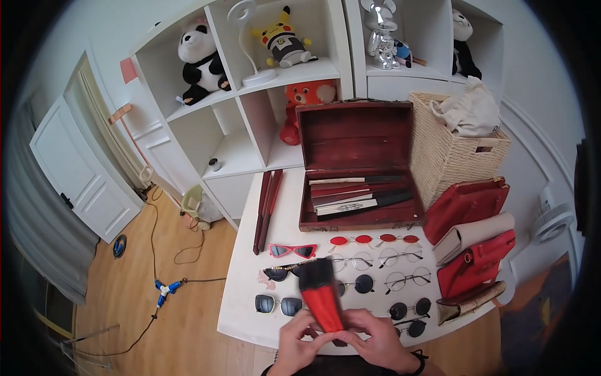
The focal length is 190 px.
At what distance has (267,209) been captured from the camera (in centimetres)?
62.4

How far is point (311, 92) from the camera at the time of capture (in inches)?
26.39

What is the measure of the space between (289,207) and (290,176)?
0.15 m

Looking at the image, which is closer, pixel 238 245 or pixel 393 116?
pixel 238 245

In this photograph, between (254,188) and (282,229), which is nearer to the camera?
(282,229)

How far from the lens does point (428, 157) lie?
0.47 metres

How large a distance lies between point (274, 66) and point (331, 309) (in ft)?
2.73

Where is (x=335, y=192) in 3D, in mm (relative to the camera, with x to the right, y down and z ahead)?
(123, 17, 616)

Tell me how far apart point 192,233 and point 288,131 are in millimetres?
1403

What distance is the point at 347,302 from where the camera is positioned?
1.356ft

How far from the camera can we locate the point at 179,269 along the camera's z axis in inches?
51.54

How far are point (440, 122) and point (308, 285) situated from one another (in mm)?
489

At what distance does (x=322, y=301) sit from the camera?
159 millimetres

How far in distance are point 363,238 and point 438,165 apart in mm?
300

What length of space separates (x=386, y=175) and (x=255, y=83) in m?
0.55

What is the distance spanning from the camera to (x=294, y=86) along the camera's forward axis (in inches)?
27.10

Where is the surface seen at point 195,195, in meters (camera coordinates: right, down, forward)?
(-0.874, 0.070, 1.457)

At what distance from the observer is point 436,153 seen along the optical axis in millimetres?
428

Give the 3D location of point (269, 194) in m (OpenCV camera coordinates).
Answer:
(-0.101, 0.025, 0.669)

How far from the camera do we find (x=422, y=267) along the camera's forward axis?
40.0 centimetres
